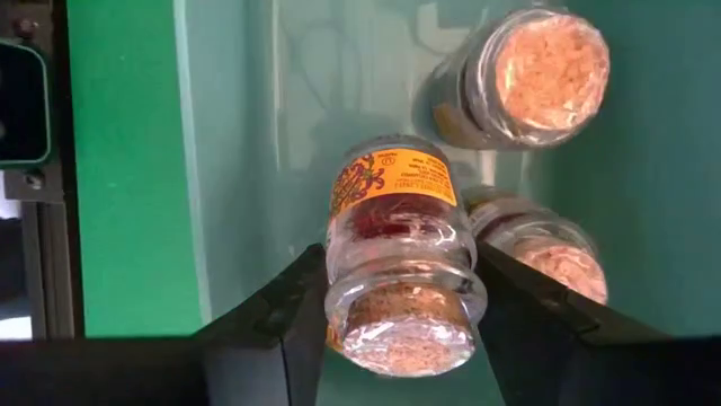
Checking point column 665, row 56 against point column 306, row 126, the farther from the camera turns out to be point column 306, row 126.
The photo places the orange label located at column 408, row 175 at a depth of 9.5 centimeters.
Looking through the camera, point column 584, row 291 is about 9.6 centimeters away.
Point column 521, row 315 sits 7.5 centimeters from the camera.
The camera sees point column 139, row 94 at a depth of 15.0 centimeters.
From the camera's viewpoint, the farther of point column 153, row 166 and point column 665, row 78 is point column 153, row 166.
